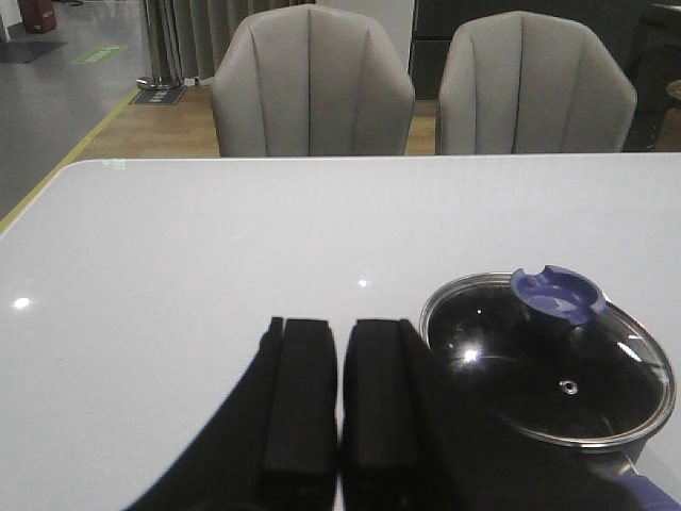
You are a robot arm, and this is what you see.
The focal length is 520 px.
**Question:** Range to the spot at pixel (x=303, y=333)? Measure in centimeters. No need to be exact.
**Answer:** Somewhere near 11 cm.

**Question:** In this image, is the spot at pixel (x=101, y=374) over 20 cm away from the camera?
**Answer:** yep

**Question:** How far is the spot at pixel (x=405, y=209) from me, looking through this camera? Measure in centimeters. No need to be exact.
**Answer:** The depth is 74 cm.

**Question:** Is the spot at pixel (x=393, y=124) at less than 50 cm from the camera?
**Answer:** nope

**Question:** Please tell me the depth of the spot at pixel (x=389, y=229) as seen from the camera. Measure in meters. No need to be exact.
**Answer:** Estimated at 0.69 m.

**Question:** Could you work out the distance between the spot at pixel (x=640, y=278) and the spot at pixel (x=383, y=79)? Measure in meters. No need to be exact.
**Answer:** approx 0.80 m

